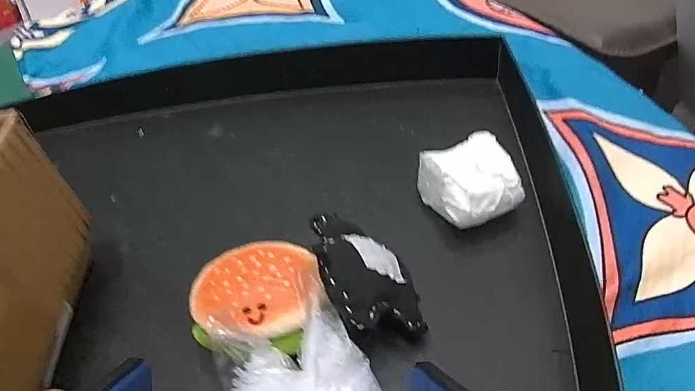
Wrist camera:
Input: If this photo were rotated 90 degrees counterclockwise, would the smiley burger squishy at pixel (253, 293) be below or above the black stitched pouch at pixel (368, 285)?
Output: below
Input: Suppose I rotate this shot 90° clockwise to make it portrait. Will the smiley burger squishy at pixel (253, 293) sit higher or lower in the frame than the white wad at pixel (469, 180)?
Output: higher
